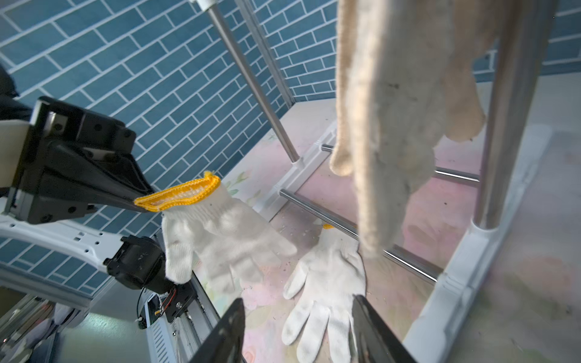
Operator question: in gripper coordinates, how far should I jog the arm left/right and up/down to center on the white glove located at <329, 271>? right: 58 mm / down: 175 mm
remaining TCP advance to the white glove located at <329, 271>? around 179 mm
